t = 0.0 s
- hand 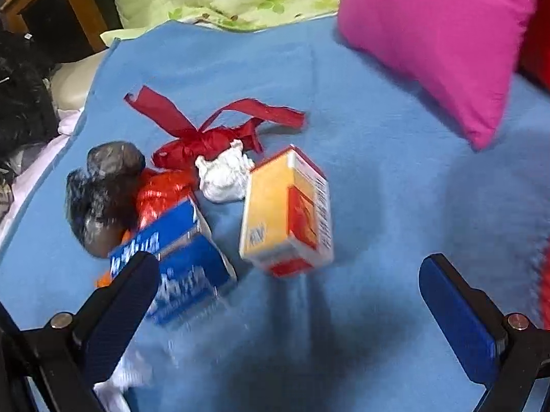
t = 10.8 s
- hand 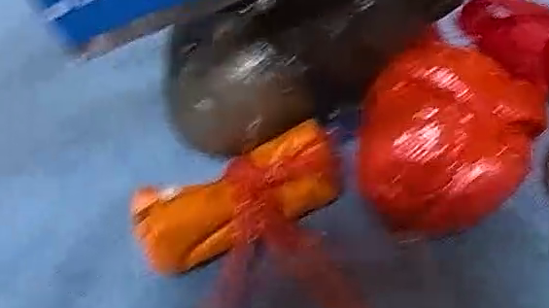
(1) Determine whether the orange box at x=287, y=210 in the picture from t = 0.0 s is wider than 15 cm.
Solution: No.
